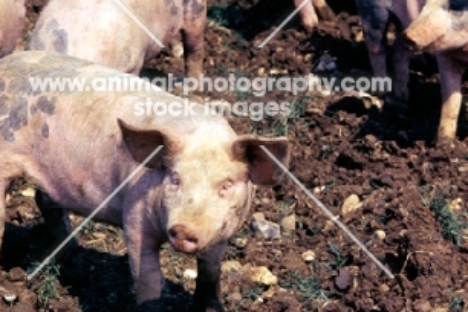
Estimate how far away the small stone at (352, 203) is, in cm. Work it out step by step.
Edge pixels: (340, 213), (359, 197)
Physical span ≈ 12.6 cm
Apparent span = √((359 - 340)² + (213 - 197)²) = 25 px
Focal length ≈ 1250 px
Distance from the camera = focal length × physical span / apparent span = 1250 × 12.6 / 25 = 630.0 cm
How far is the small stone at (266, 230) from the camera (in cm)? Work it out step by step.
Edge pixels: (252, 228), (280, 228)
Physical span ≈ 14.0 cm
Apparent span = 280 - 252 = 28 px
Distance from the camera = focal length × physical span / apparent span = 1250 × 14.0 / 28 = 625.0 cm
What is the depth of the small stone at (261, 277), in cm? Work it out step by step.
Edge pixels: (249, 276), (276, 276)
Physical span ≈ 12.9 cm
Apparent span = 276 - 249 = 27 px
Distance from the camera = focal length × physical span / apparent span = 1250 × 12.9 / 27 = 597.2 cm
